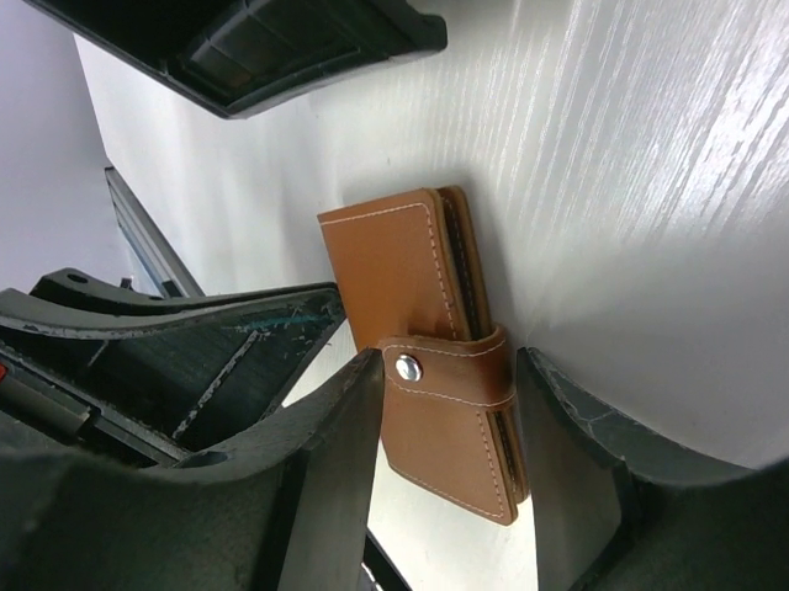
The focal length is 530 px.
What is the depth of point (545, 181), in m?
0.128
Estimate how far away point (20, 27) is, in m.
0.492
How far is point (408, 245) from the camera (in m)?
0.155
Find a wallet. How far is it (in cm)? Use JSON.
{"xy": [401, 237], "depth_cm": 15.6}
